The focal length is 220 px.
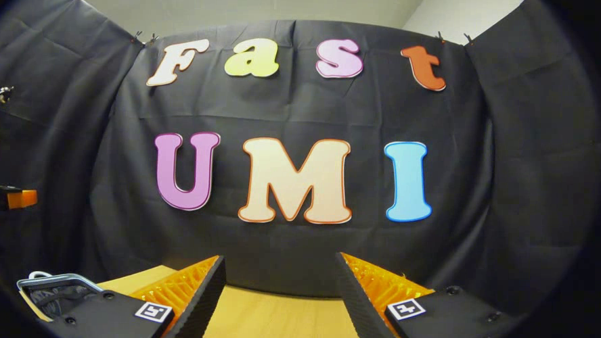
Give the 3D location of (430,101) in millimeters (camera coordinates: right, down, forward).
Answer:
(532, -297, 718)

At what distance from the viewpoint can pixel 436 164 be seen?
671 millimetres

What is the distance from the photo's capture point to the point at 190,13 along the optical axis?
161.6 centimetres

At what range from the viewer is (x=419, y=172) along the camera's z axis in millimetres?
674

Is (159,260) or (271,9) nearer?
(159,260)

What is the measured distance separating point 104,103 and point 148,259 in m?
0.917

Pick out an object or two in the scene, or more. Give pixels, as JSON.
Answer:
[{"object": "wooden table", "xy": [281, 331]}, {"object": "suitcase", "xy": [51, 291]}]

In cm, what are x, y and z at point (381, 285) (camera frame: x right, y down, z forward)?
(4.9, 7.7, 10.3)

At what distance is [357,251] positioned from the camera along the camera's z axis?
65.2 centimetres

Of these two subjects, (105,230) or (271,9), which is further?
(271,9)

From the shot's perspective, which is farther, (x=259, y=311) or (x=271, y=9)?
(x=271, y=9)

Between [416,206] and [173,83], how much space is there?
3.771ft

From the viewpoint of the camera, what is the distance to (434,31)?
118.4 cm

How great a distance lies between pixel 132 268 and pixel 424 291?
1.104 m

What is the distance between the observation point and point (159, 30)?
5.874ft

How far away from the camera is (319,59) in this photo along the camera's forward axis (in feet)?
2.610

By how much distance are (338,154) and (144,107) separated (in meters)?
0.893

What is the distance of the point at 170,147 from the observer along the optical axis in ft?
2.381
